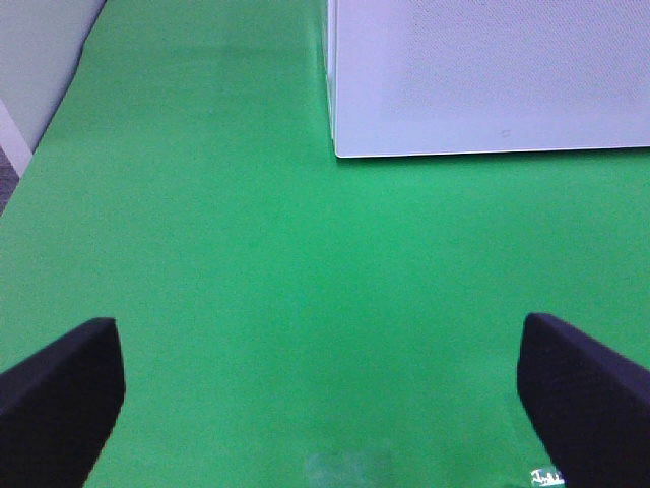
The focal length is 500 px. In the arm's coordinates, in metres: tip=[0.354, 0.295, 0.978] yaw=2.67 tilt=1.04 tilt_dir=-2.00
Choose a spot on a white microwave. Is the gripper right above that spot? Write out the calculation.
White microwave: pixel (489, 71)
Where the gripper would land: below the image
Offset right in the image ≈ 0.145 m
Offset up in the image ≈ 0.347 m
Image right, in the arm's axes = (cos(yaw), sin(yaw)) = (cos(2.67), sin(2.67)) = (-0.891, 0.454)
Image up, in the arm's axes = (-sin(yaw), cos(yaw)) = (-0.454, -0.891)
Move = offset right × image right + offset up × image up = 0.145 × (-0.891, 0.454) + 0.347 × (-0.454, -0.891) = (-0.287, -0.243) m
New position = tip + move = (0.354, 0.295) + (-0.287, -0.243) = (0.067, 0.052) m
Length of the move = √((-0.287)² + (-0.243)²) = 0.376 m
Lined up (within 0.02 m)? 0.376 ≥ 0.02, so no
